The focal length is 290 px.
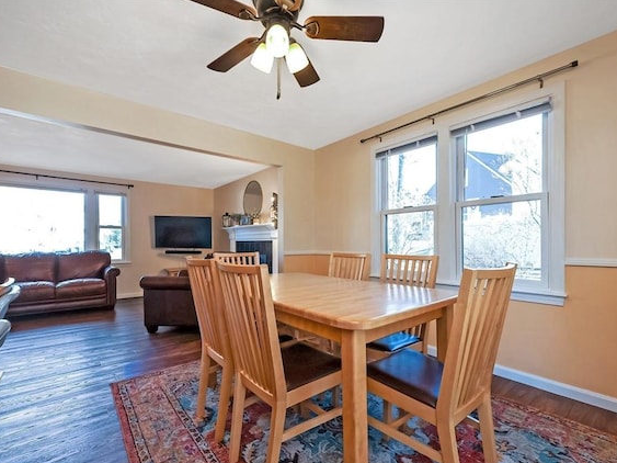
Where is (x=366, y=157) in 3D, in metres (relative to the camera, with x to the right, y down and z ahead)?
(0.70, -0.89, 3.50)

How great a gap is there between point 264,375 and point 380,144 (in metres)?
2.81

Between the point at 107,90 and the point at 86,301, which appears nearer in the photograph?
the point at 107,90

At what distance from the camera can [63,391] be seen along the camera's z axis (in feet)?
6.93

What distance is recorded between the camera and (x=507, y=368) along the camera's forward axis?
7.60 feet

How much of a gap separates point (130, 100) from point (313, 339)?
9.04 feet

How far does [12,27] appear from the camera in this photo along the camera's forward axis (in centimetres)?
183

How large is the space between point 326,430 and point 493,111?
2.69 meters

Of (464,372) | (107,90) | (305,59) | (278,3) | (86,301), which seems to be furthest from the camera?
(86,301)

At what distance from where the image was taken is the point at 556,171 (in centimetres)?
211

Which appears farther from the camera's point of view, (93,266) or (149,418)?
(93,266)

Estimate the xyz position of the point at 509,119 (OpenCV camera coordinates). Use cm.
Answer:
(163, -92, 236)

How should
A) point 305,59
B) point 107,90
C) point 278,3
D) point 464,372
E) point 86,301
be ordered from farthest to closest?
point 86,301 > point 107,90 > point 305,59 > point 278,3 > point 464,372

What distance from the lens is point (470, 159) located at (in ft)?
8.72

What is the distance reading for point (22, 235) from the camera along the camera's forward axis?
4902mm

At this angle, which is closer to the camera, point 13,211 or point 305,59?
point 305,59

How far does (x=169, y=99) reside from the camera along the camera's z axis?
274 centimetres

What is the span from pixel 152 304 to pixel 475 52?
3.97 metres

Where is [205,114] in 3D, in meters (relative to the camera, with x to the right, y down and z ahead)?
(-1.09, -1.23, 3.06)

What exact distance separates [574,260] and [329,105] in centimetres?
237

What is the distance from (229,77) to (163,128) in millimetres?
1010

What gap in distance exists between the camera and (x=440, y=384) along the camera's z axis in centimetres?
119

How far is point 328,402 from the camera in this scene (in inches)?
76.6
